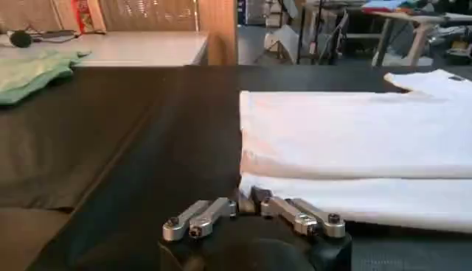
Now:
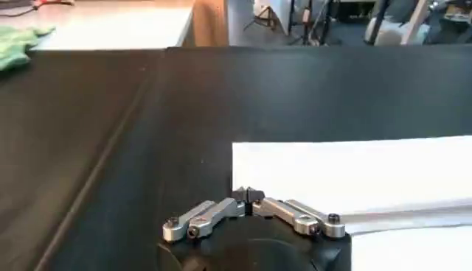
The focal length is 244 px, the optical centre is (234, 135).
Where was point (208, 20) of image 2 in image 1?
[220, 50]
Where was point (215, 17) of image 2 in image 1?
[227, 47]
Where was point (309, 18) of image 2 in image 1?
[315, 50]
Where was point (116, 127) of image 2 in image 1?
[142, 119]
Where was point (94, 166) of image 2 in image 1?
[126, 143]
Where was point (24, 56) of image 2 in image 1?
[69, 69]
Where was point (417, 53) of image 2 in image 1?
[398, 71]
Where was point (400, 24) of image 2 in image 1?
[402, 56]
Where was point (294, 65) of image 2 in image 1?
[291, 79]
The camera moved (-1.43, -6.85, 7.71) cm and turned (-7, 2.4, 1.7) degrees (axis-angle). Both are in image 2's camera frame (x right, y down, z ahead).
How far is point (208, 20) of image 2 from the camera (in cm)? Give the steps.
Same point in image 1: (220, 50)
Lens distortion: small
Without the rotation = (220, 50) rotated by (7, -2.4, -1.7) degrees = (206, 15)
Parallax in y = 15 - 20 = -5 px, too small to triangulate
Depth ≈ 107.9 cm
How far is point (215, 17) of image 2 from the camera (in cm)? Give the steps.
Same point in image 1: (227, 47)
Lens distortion: small
Without the rotation = (227, 47) rotated by (7, -2.4, -1.7) degrees = (213, 12)
Parallax in y = 12 - 17 = -5 px, too small to triangulate
Depth ≈ 102.6 cm
